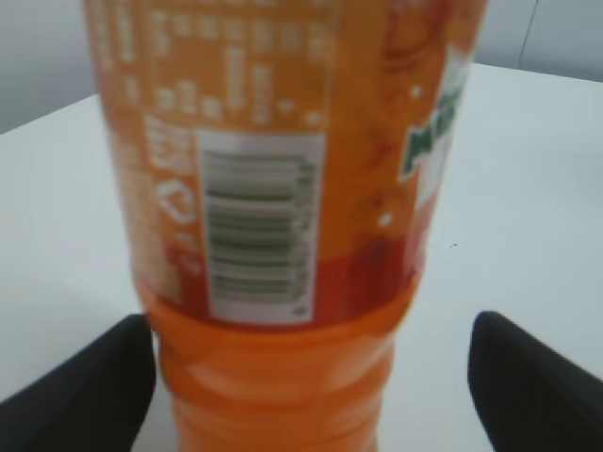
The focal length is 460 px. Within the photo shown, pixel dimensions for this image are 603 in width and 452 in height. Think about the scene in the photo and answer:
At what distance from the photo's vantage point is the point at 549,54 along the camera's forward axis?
55.5cm

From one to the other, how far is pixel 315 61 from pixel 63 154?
35.8cm

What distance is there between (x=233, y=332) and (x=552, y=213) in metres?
0.28

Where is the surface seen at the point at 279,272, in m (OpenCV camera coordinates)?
(-0.004, 0.009, 0.068)

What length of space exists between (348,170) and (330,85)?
0.47 inches

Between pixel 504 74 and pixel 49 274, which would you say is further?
pixel 504 74

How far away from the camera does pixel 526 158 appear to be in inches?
13.87

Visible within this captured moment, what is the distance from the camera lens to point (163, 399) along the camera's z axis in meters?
0.20

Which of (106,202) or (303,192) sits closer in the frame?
(303,192)

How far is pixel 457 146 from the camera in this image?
1.197ft

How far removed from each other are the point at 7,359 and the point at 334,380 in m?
0.19

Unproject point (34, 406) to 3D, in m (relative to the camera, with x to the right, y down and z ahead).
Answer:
(-0.045, 0.032, 0.078)

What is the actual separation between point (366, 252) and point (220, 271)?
0.02 m

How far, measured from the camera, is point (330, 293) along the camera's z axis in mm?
72

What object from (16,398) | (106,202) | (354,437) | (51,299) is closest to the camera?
(16,398)

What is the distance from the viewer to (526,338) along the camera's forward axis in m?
0.10

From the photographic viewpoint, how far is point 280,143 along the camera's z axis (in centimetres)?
5.7

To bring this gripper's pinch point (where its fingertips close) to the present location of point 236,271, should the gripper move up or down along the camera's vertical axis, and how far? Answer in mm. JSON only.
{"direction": "up", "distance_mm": 24}

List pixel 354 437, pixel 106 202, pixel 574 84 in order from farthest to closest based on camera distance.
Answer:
pixel 574 84 > pixel 106 202 > pixel 354 437

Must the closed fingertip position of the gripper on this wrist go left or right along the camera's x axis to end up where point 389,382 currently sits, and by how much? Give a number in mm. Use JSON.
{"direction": "right", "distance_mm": 35}

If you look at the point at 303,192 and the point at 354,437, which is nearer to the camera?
the point at 303,192

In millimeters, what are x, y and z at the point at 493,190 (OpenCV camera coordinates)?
(129, -15, 317)

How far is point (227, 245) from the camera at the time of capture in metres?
0.07

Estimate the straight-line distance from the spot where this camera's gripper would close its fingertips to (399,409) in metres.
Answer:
0.09

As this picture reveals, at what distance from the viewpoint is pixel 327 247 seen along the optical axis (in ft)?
0.22

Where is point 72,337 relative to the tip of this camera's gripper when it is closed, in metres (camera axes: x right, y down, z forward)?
(-0.114, 0.028, 0.105)

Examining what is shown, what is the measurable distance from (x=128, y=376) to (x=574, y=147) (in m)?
0.38
